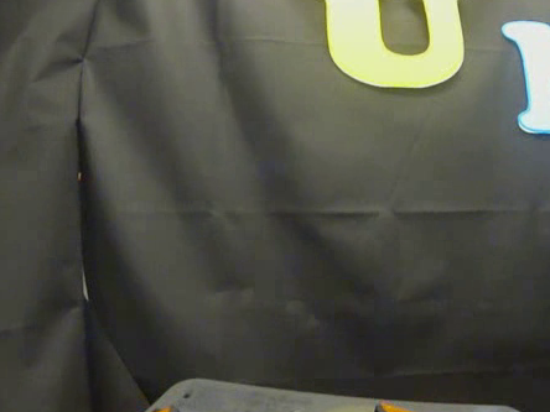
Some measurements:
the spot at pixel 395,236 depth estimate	751 millimeters
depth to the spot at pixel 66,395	587 millimeters
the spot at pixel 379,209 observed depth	753 millimeters
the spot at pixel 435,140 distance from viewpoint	743 millimeters
